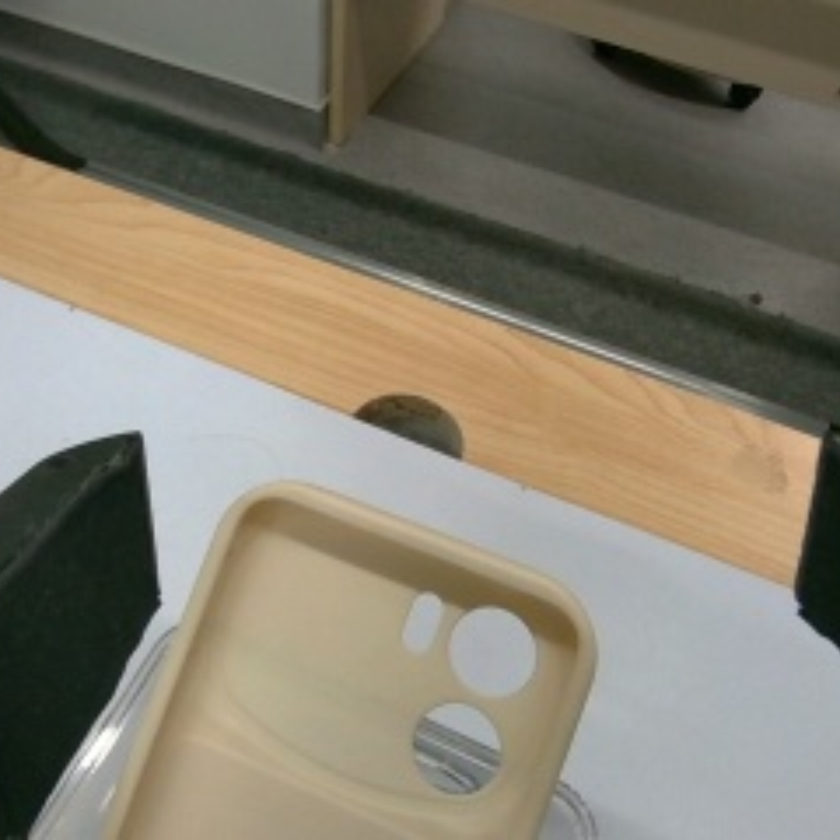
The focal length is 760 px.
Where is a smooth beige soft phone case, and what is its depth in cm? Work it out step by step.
Location: (351, 719)
Opposite edges: (172, 647), (551, 793)
Apparent size = √((551 - 172)² + (793 - 647)²) = 406 px
Actual size ≈ 8.2 cm
Depth = focal length × actual size / apparent size = 760 × 8.2 / 406 = 15.3 cm
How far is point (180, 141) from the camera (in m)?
1.469
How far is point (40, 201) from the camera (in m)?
0.390
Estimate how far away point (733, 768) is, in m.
0.232
